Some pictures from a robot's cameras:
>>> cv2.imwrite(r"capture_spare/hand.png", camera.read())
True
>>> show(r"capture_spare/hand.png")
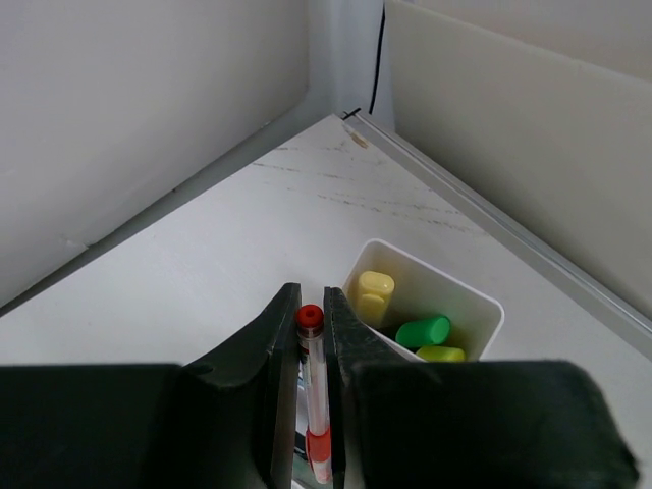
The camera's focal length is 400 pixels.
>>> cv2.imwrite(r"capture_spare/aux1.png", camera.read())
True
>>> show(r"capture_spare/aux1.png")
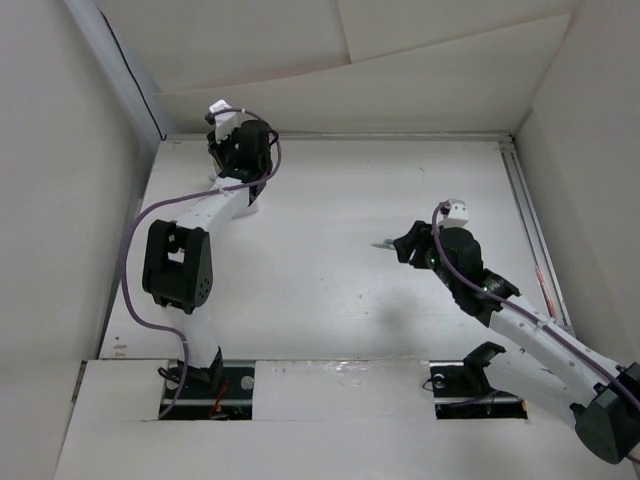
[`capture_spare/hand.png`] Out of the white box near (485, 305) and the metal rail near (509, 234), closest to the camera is the white box.
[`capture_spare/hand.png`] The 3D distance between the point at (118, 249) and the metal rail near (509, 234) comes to 41.6 centimetres.
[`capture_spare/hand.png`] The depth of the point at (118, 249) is 41.3 centimetres.
